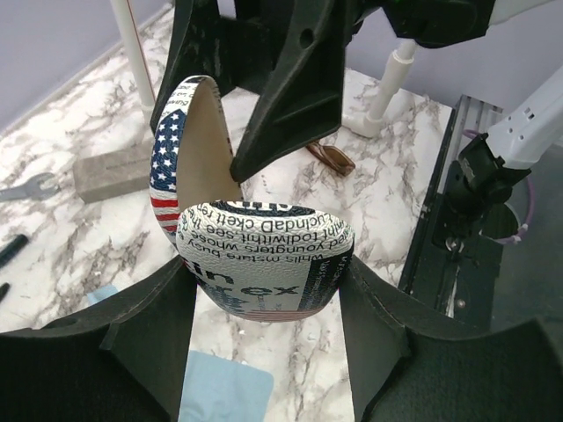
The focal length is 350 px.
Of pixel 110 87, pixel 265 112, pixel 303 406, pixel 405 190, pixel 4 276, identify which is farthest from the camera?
pixel 110 87

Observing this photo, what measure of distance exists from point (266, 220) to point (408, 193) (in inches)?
22.44

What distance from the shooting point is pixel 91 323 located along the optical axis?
7.3cm

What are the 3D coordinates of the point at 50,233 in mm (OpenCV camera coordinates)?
(-351, 27, 512)

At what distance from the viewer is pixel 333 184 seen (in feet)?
2.01

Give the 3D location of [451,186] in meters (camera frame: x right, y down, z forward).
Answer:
(0.290, -0.049, 0.594)

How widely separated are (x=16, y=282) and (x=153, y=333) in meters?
0.51

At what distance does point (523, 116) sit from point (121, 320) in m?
0.51

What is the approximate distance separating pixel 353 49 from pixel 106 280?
0.69 m

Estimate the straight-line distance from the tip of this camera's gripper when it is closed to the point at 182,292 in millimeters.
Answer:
42

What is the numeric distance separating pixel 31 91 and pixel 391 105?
0.71m

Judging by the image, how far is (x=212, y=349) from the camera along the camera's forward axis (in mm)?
451

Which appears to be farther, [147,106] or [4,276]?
[147,106]

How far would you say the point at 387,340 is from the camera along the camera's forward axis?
7.8cm

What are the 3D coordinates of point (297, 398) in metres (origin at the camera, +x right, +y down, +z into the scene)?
(0.017, 0.231, 0.432)

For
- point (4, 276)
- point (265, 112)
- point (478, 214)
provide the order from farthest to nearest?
point (478, 214)
point (4, 276)
point (265, 112)

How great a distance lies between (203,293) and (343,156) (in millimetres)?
336

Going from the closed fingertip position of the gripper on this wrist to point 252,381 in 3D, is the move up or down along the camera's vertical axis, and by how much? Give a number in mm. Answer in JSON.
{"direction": "down", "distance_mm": 193}

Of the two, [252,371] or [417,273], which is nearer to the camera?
[252,371]

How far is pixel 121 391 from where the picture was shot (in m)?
0.08

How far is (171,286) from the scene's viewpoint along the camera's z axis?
0.11 metres

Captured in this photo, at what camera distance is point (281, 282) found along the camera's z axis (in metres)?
0.11

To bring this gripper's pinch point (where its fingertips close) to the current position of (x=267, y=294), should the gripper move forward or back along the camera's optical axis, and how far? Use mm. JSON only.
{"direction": "back", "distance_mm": 27}

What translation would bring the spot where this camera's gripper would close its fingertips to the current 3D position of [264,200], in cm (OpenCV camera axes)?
(-2.7, -4.3, 43.1)

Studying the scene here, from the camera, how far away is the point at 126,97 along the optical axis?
672 millimetres

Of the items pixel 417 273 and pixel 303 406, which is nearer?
pixel 303 406

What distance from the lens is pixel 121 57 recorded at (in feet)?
2.41
